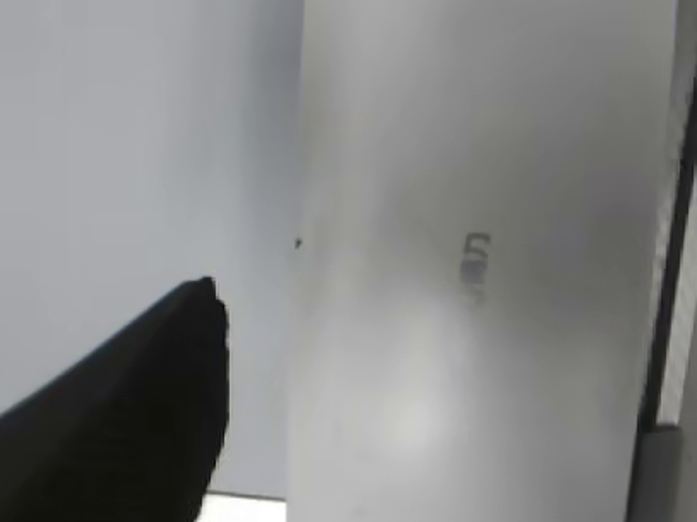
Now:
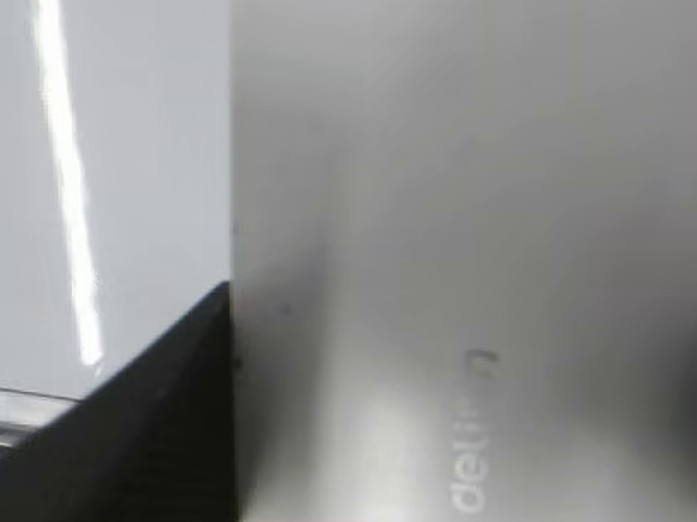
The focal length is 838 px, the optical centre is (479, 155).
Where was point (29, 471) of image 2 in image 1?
on the gripper
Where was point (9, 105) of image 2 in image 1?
out of view
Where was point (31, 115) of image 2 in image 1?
out of view
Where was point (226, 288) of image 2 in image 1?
on the gripper
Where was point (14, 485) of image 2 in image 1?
on the gripper
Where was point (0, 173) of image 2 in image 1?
out of view
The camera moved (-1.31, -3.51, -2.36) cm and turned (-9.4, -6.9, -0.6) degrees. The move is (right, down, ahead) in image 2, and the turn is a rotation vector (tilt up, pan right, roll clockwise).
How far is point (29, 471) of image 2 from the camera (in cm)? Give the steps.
Match in image 1: it moves with the camera, so can't triangulate
Depth ≈ 7.3 cm
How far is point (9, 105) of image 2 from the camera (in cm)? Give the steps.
Match in image 1: out of view, so can't triangulate
Depth ≈ 20.7 cm
